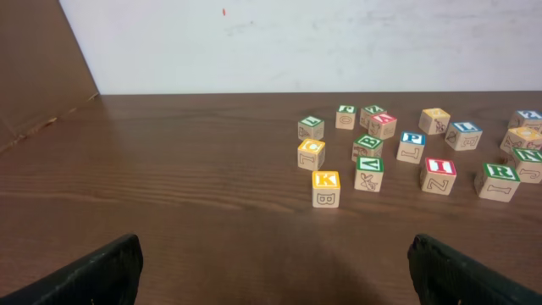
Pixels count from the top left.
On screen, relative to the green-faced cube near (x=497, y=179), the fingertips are lower.
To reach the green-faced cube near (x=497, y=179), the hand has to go right.
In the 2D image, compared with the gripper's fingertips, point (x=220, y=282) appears lower.
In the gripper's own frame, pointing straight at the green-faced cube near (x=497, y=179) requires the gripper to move down.
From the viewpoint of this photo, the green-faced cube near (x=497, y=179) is 294mm away.
